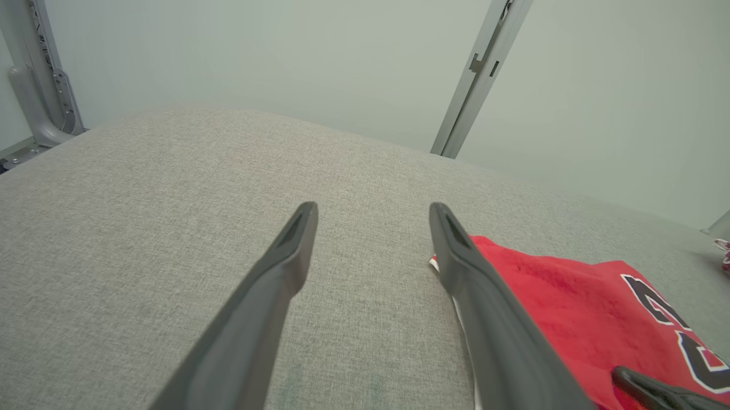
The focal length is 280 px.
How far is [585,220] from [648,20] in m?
0.546

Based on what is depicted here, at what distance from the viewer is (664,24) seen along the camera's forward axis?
21.90 inches

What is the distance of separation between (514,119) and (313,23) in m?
0.527

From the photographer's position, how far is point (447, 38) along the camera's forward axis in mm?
594

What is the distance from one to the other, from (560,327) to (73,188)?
39.8 centimetres

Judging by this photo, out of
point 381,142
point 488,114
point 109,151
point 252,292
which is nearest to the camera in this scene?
point 252,292

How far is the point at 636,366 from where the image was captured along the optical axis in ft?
0.580

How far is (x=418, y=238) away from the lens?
25.7 centimetres

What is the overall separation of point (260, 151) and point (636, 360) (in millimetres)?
374

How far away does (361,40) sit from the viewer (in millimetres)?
601

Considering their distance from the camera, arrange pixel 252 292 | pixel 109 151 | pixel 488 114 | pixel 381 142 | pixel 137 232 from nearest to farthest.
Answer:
pixel 252 292 < pixel 137 232 < pixel 109 151 < pixel 381 142 < pixel 488 114

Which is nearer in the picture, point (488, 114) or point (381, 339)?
point (381, 339)

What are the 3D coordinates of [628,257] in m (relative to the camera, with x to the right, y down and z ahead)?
(0.315, 0.074, 0.320)

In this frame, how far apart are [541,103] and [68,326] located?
2.779 ft

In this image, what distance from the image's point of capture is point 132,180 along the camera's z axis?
9.37 inches

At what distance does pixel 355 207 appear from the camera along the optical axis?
0.272 m

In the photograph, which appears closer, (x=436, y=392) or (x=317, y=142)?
(x=436, y=392)

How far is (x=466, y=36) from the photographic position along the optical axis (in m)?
0.591

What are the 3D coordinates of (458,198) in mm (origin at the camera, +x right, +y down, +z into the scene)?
(112, 3, 331)

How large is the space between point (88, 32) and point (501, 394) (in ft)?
3.130

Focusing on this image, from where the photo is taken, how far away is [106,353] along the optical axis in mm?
138

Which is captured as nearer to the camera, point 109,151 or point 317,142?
point 109,151

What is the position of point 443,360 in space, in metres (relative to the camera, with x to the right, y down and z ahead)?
(0.051, 0.107, 0.177)
